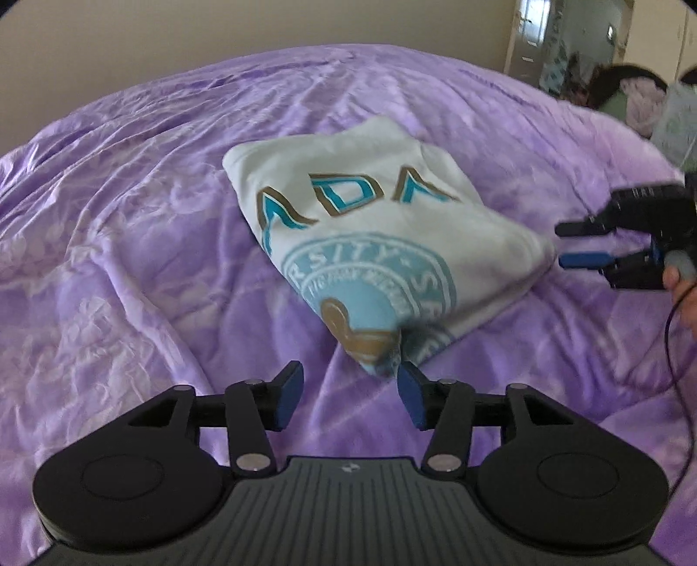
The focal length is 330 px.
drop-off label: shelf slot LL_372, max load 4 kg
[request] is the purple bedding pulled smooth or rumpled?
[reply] It's rumpled, with creases all over.
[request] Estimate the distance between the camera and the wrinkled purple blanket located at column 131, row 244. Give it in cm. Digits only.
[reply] 28
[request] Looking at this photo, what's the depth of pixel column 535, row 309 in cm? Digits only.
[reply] 26
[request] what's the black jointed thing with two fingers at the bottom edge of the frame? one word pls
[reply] Gripper
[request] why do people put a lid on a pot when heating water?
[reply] It traps heat so the water boils faster.
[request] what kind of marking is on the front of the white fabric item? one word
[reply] Lettering
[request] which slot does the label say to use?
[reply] The label says slot LL_372.
